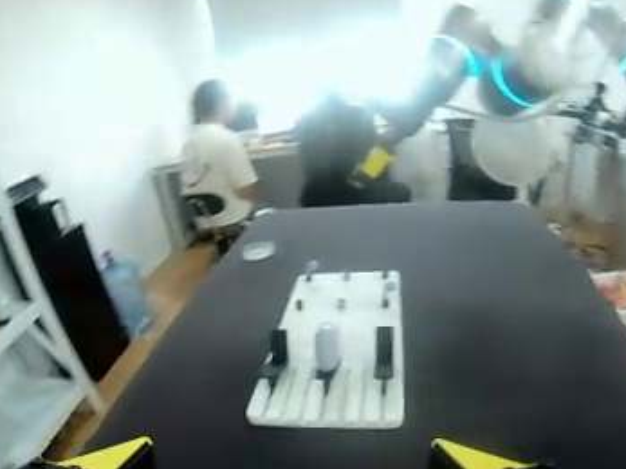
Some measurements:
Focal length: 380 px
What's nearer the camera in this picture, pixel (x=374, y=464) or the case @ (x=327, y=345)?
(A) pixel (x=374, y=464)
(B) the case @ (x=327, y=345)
(A) pixel (x=374, y=464)
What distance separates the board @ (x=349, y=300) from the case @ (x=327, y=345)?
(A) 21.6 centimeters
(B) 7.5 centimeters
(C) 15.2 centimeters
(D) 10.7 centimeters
(C) 15.2 centimeters
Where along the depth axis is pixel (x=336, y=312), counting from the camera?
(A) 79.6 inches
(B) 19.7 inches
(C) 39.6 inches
(B) 19.7 inches
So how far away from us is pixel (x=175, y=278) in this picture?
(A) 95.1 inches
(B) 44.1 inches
(A) 95.1 inches
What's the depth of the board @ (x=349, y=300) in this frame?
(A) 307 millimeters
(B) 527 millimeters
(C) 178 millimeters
(B) 527 millimeters
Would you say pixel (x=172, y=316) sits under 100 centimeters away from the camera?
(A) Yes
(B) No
(B) No
